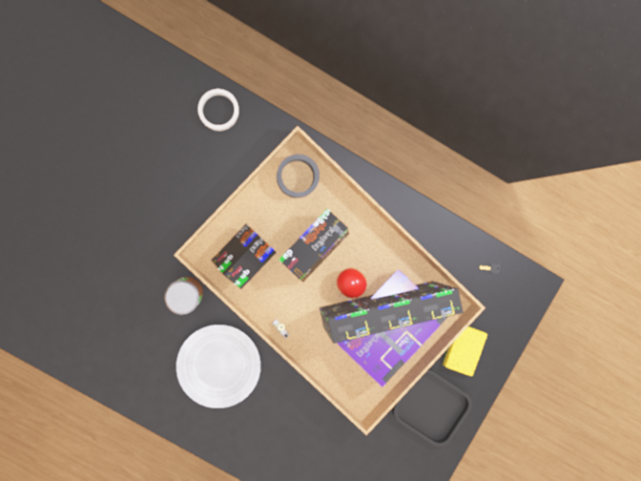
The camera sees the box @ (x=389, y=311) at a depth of four feet.
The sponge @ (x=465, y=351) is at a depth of five feet.
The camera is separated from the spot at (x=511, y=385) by eight feet.
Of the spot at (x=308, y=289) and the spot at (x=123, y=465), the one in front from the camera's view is the spot at (x=308, y=289).
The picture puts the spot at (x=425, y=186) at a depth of eight feet.
